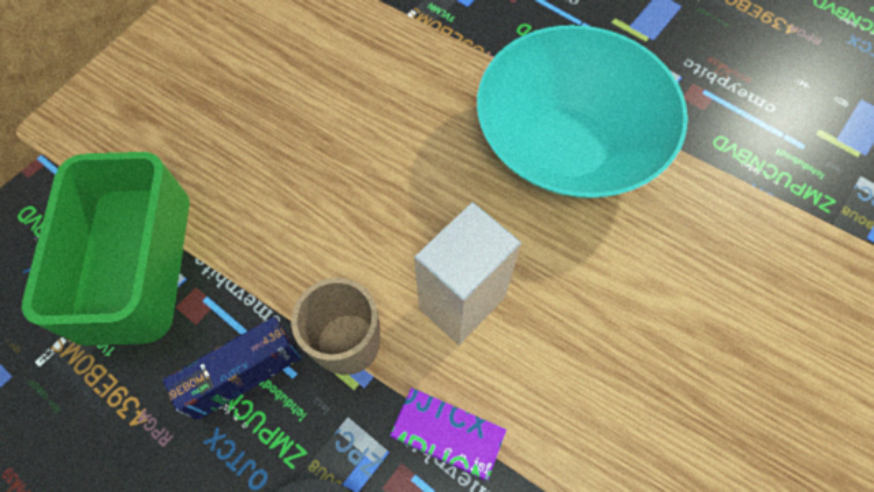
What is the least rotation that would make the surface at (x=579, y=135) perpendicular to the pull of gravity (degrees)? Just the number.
0
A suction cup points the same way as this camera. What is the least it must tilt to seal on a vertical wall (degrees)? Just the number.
66
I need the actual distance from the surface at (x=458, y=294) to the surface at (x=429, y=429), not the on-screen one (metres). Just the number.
0.08
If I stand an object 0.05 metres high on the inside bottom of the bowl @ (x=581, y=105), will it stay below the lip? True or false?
False.
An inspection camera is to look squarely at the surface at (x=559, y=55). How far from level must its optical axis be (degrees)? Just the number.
39
